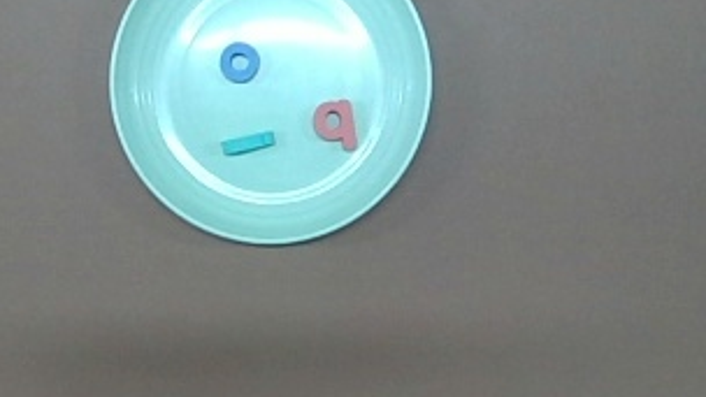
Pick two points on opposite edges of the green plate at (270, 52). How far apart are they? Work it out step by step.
Actual size ≈ 19.7 cm
Opposite edges: (110, 81), (430, 81)
Apparent size = 430 - 110 = 320 px
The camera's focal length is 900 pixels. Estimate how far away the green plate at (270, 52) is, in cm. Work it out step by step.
Distance = focal length * actual size / apparent size = 900 * 19.7 / 320 = 55.4 cm
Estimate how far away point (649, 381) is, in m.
0.582
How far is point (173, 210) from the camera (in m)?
0.566
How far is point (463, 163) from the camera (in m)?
0.575
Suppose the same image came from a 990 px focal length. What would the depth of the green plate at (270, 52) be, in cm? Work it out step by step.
Distance = focal length * actual size / apparent size = 990 * 19.7 / 320 = 60.9 cm
